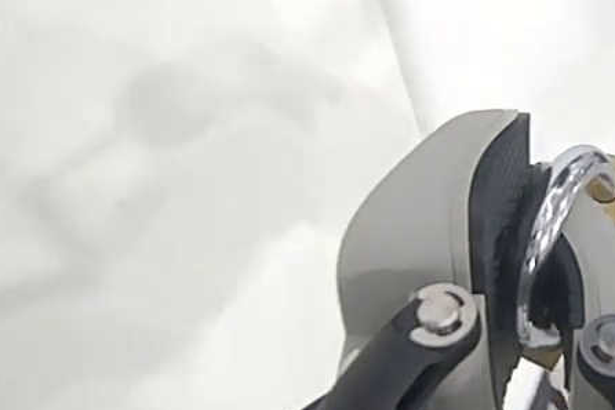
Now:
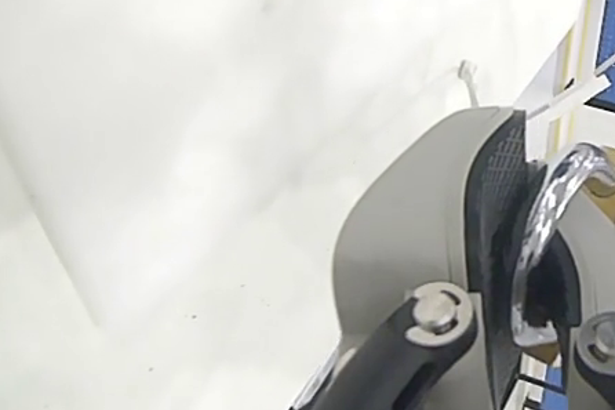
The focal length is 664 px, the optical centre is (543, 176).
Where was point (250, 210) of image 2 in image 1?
[550, 92]
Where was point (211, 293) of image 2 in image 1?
hidden
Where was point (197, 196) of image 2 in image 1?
[508, 63]
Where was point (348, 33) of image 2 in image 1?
out of view
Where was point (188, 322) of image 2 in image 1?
hidden
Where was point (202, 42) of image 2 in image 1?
out of view
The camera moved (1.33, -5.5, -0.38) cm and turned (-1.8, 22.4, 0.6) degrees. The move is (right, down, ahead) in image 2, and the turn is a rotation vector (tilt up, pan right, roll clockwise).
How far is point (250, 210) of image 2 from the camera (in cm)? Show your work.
Match in image 1: (550, 92)
Lens distortion: small
Corrected for the turn = (550, 92) rotated by (1.8, -22.4, -0.6) degrees = (276, 64)
Parallax in y = 64 - 210 = -146 px
Pixels from centre = 64 - 176 = -112 px
Depth = (focal length * move down - pixels from centre * move ahead) / parallax = (664 * (-5.5) - (-112) * (-0.38)) / (-146) = (-3652 - 42.56) / (-146) = -3694.56 / (-146) = 25.3 cm
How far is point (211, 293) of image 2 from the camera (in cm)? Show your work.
Match in image 1: hidden, so can't triangulate
Depth: about 25.1 cm
